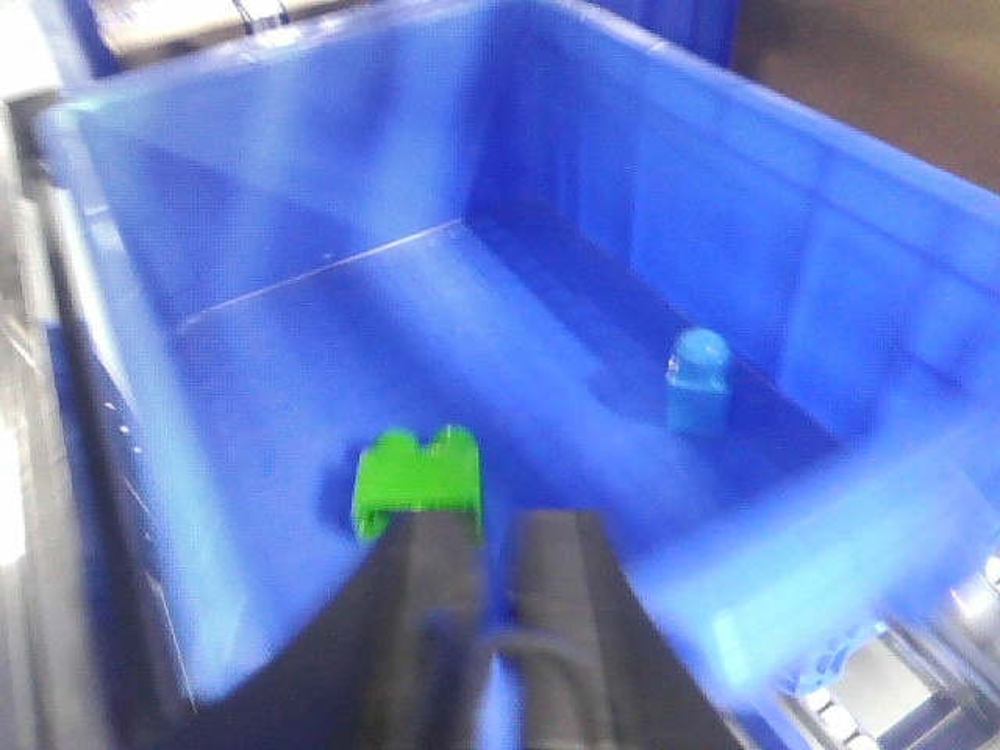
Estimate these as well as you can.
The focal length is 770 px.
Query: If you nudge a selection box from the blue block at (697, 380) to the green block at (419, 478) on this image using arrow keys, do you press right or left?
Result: Left.
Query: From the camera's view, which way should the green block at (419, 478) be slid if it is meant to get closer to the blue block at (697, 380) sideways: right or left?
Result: Right.
